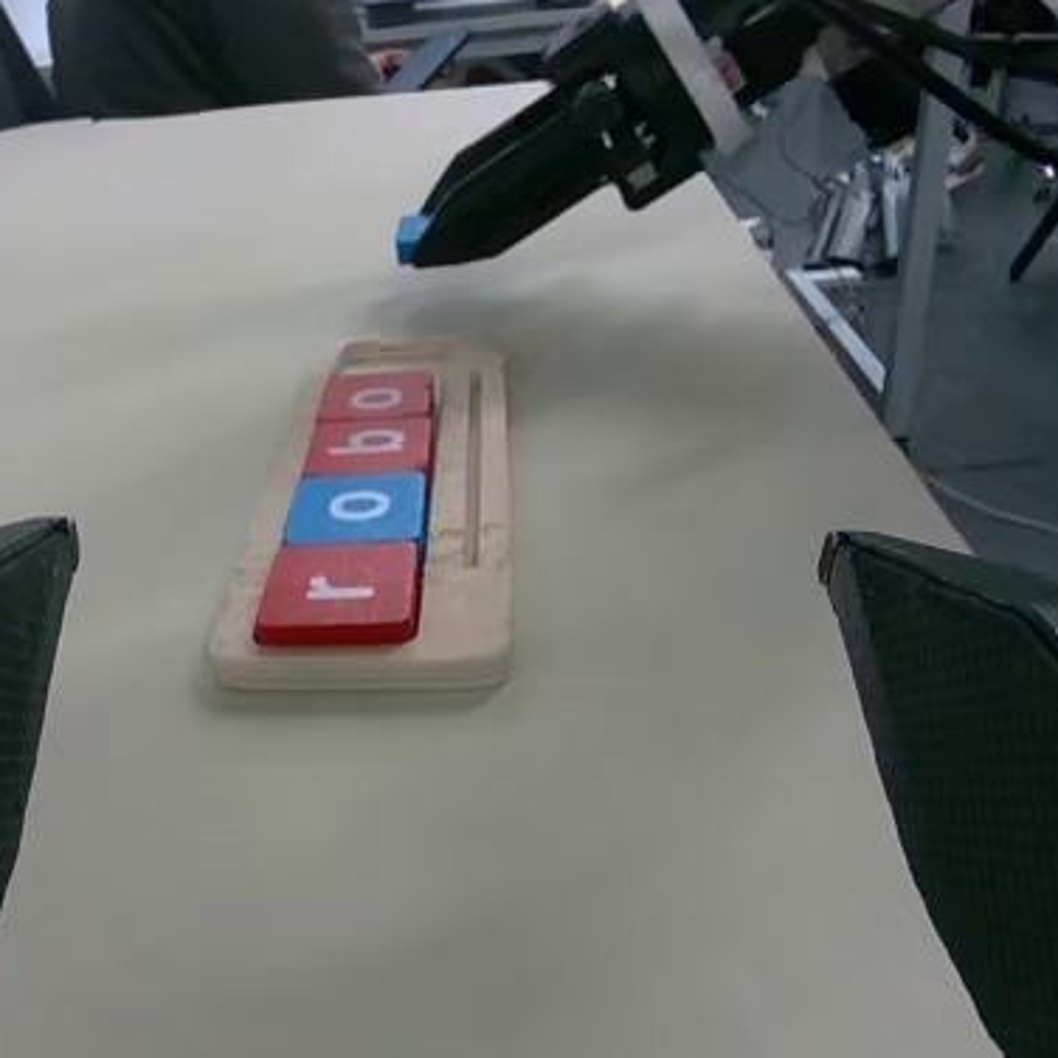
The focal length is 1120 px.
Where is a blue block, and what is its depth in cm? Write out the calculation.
Position in the image: (384, 507)
Opposite edges: (290, 511), (425, 507)
Span in the image = sqrt((425 - 290)^2 + (511 - 507)^2) = 135 px
Physical span ≈ 3.0 cm
Depth = focal length * physical span / span in the image = 1120 * 3.0 / 135 = 24.9 cm
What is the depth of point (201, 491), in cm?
28.6
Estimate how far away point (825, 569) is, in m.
0.104
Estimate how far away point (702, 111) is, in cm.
31.4
